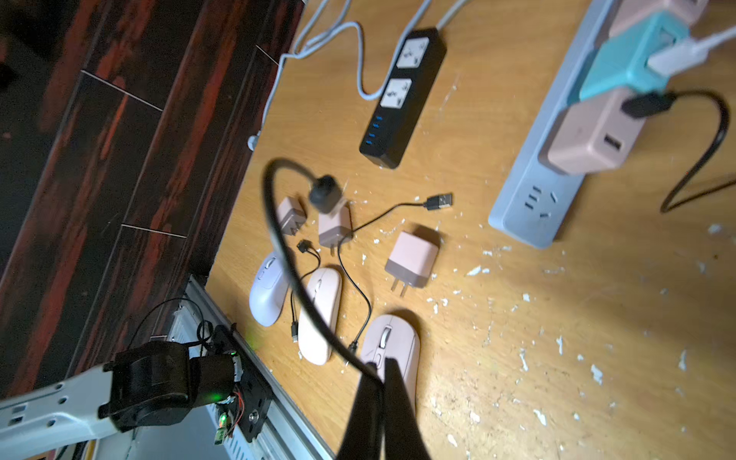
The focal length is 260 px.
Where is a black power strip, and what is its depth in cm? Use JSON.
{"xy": [384, 142], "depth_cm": 30.6}
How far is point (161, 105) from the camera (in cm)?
50.8
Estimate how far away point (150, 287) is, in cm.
56.9
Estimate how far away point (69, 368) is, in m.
0.507
